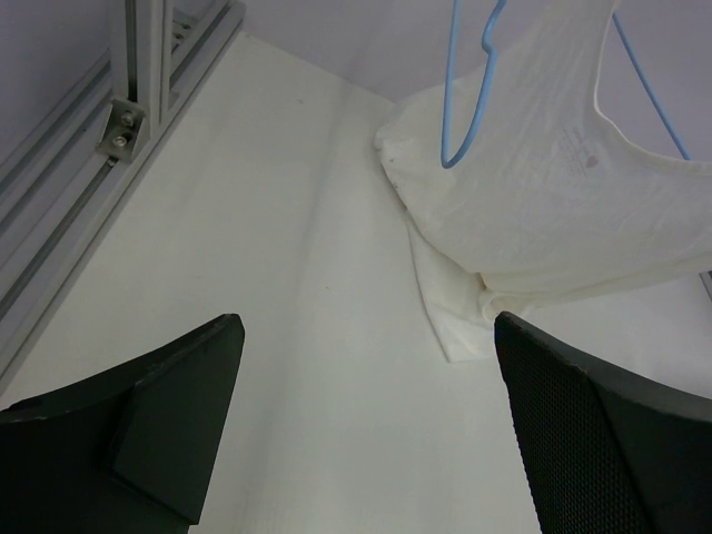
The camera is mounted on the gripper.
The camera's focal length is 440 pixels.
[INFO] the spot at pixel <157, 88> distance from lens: 411 mm
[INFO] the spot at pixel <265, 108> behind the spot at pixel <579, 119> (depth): 184 mm
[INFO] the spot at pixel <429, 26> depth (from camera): 632 mm
